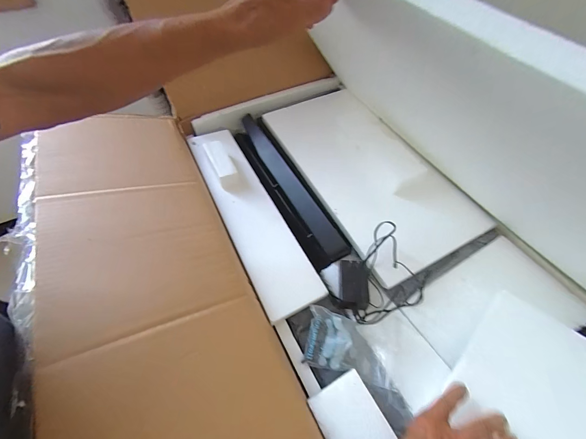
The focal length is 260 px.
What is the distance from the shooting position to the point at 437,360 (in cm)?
40.1

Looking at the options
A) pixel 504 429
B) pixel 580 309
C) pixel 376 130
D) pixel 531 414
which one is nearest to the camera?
pixel 504 429

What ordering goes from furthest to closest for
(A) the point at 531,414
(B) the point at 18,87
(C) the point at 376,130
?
(C) the point at 376,130 → (A) the point at 531,414 → (B) the point at 18,87

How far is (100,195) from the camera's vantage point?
1.425ft

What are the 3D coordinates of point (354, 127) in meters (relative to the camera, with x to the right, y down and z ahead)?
(0.151, -0.225, 0.643)

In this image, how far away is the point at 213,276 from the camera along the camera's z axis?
400 mm

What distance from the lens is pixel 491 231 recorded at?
1.733 ft

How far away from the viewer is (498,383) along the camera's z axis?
1.234 feet

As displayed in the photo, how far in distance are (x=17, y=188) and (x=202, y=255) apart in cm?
30.7

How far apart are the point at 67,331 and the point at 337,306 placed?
36.9cm

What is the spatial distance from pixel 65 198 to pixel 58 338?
22.8 cm

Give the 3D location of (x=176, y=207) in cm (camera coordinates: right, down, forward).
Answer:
(-20.4, -2.0, 46.0)

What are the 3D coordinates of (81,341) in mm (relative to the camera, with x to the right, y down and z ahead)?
(-238, 138, 296)

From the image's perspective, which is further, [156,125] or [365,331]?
[156,125]

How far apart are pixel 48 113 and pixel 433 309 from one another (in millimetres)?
587

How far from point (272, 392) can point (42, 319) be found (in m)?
0.289

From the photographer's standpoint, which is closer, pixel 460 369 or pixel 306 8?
pixel 306 8

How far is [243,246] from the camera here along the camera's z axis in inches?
19.32

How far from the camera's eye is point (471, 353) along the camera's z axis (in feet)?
1.322

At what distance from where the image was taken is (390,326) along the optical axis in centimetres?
42.9

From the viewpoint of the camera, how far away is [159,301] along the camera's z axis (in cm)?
35.1

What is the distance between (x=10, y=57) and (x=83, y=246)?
0.226 metres

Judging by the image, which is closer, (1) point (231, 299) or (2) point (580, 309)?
(1) point (231, 299)
